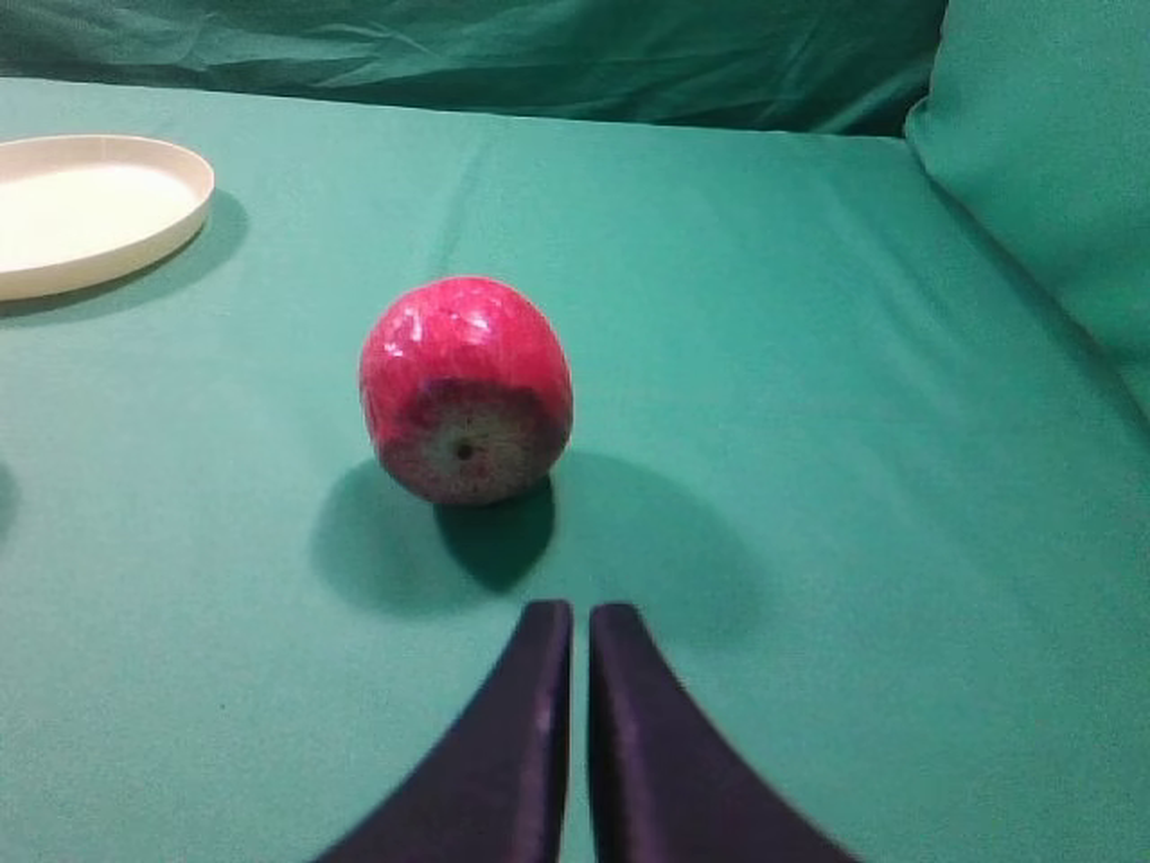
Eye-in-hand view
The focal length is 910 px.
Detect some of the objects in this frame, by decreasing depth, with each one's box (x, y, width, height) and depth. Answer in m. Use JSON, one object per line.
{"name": "beige plate", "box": [0, 135, 214, 165], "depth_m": 0.522}
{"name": "red apple", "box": [359, 277, 214, 228], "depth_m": 0.297}

